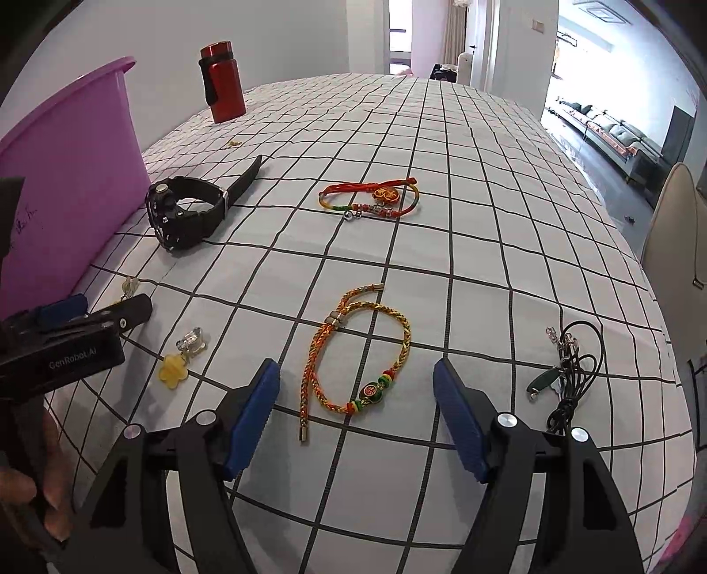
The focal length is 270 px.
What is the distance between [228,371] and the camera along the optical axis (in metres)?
0.125

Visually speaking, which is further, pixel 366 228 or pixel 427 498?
pixel 366 228

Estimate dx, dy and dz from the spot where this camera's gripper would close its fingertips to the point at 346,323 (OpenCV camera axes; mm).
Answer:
(-5, -25, 10)

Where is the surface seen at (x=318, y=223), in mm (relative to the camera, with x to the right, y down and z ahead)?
(-26, -56, 187)

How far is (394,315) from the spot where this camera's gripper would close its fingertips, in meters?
0.037

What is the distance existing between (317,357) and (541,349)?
0.123 m

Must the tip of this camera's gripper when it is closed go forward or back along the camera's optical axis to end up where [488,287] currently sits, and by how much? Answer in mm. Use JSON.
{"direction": "forward", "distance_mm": 21}

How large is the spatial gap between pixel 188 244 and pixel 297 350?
126 mm

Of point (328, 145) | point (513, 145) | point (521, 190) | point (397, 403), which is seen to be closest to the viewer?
point (397, 403)

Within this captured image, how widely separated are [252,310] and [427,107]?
1.578ft

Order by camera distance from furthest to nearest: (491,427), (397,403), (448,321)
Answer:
(448,321) > (397,403) > (491,427)

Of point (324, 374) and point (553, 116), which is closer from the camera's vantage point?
point (324, 374)

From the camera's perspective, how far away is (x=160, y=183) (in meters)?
0.149

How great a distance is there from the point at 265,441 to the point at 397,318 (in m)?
0.089

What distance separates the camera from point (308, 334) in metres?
0.136

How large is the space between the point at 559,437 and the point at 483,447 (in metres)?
0.031

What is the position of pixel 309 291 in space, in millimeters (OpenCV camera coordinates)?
(-26, -6, 152)

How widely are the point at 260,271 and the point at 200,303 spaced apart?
44 mm

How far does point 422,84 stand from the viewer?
0.577 m

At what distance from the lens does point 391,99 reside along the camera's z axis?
426 millimetres

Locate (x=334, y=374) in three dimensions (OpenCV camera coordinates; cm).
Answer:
(-1.0, 3.4, 12.4)

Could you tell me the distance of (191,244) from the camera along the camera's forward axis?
177 millimetres

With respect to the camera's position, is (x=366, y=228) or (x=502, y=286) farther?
(x=366, y=228)

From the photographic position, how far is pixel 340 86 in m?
0.542

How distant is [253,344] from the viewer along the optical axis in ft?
0.437

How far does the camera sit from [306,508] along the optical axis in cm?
8.7

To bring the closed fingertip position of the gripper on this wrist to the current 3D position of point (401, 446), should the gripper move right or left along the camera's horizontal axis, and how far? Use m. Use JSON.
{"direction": "right", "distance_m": 0.019}
